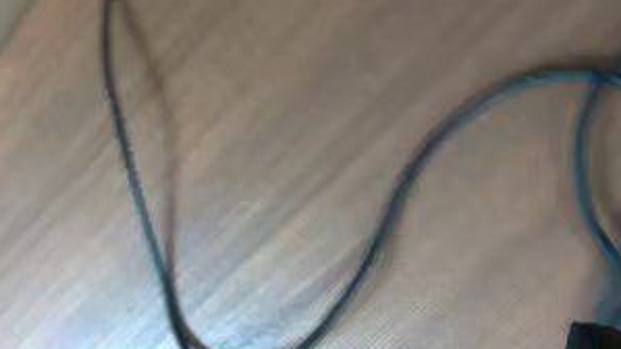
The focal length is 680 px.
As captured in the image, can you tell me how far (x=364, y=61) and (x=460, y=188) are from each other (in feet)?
0.27

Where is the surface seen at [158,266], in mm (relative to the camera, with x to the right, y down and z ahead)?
(-93, 56, 413)

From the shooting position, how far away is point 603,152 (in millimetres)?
311

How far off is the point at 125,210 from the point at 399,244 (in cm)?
17.8

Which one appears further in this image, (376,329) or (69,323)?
(69,323)

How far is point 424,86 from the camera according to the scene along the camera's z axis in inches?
13.53

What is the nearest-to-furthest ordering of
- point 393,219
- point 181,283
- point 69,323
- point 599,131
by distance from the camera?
point 599,131
point 393,219
point 181,283
point 69,323

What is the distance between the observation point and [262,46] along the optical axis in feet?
1.25

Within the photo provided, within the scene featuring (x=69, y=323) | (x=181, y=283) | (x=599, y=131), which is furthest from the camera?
(x=69, y=323)

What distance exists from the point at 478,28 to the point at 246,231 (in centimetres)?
16.8

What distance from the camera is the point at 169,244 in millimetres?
410

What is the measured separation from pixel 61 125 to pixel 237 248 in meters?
0.16

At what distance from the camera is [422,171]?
345 millimetres

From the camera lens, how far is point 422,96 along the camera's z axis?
0.34m

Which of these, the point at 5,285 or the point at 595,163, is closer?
the point at 595,163

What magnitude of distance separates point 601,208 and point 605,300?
1.56 inches

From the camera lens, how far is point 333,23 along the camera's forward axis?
364 mm

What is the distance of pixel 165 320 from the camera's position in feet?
1.35

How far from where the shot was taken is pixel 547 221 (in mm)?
321

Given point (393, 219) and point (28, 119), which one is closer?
point (393, 219)

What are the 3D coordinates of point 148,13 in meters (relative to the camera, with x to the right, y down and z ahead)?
(-0.104, -0.103, 0.417)

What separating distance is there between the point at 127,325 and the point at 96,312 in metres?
0.03

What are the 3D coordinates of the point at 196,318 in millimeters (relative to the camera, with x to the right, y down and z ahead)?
(-68, 84, 402)
